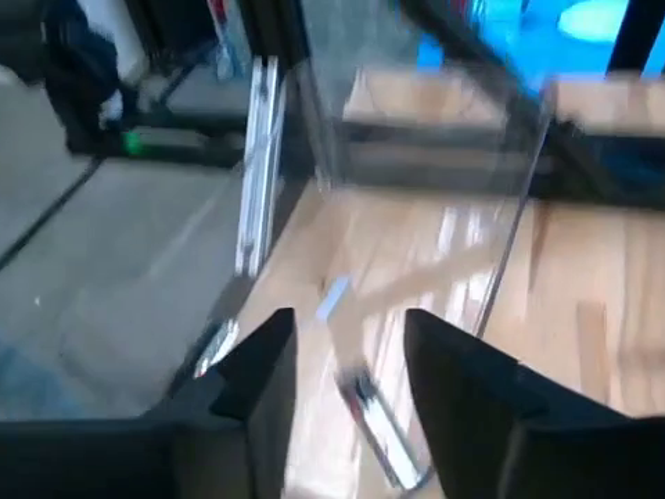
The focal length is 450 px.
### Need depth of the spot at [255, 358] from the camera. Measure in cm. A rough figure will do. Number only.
8

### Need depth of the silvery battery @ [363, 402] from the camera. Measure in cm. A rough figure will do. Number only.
26

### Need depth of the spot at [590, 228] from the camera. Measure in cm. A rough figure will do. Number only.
32

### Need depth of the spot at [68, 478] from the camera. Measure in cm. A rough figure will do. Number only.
3

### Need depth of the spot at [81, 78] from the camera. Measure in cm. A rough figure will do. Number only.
42

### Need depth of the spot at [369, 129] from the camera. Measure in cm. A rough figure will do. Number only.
39

